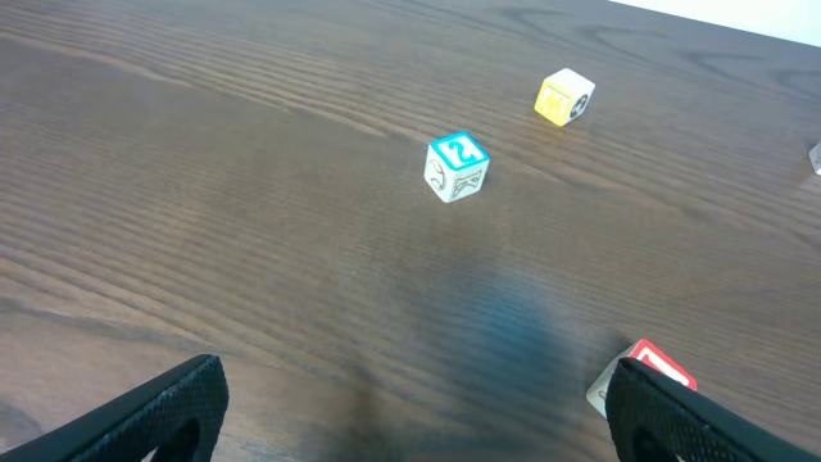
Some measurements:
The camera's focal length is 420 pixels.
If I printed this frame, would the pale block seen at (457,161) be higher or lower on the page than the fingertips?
Higher

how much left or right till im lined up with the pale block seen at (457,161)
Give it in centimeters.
Right by 2.7cm

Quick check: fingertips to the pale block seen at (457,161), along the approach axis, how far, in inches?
7.1in

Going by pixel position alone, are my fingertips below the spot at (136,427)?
No

